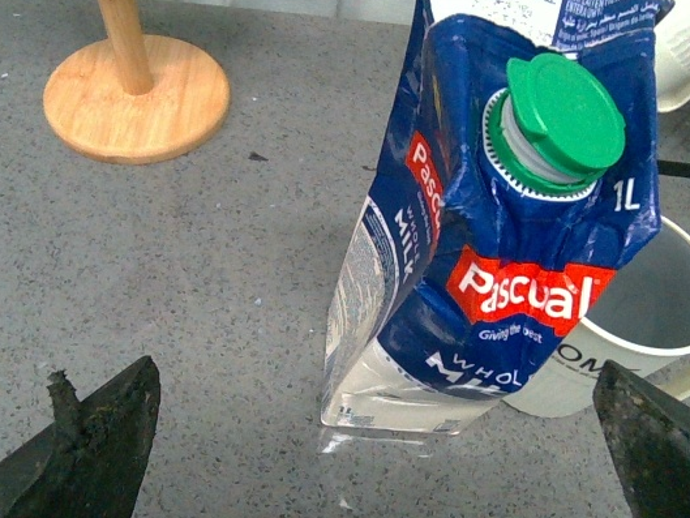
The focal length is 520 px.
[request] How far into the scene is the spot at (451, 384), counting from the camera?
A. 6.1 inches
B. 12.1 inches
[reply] A. 6.1 inches
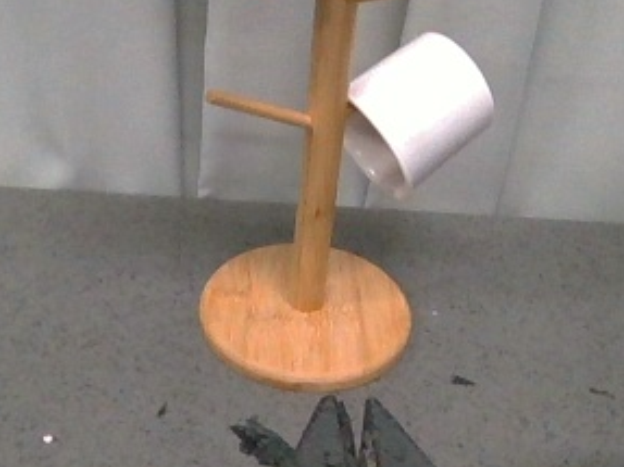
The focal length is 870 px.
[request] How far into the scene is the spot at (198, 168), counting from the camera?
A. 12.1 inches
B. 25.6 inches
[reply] B. 25.6 inches
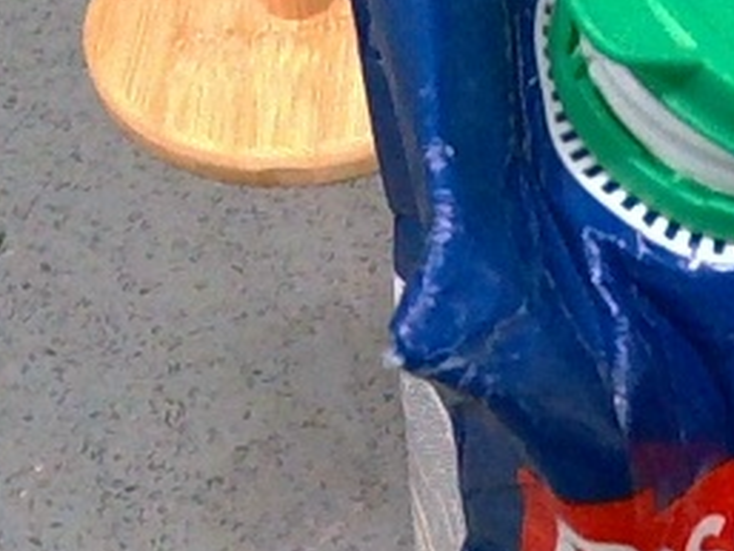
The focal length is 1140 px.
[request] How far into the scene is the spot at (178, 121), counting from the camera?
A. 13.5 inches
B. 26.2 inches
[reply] A. 13.5 inches
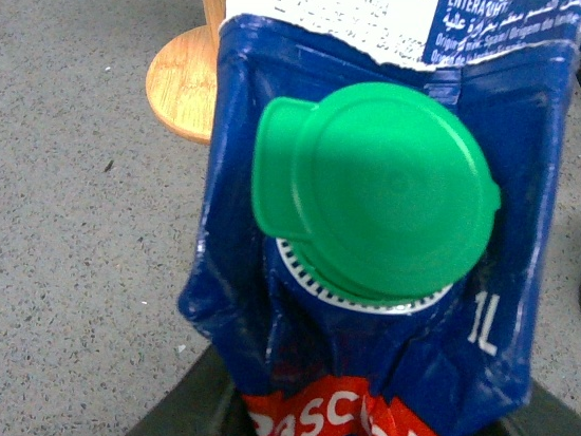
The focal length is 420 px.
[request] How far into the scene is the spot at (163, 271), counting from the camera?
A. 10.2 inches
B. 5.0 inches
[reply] A. 10.2 inches
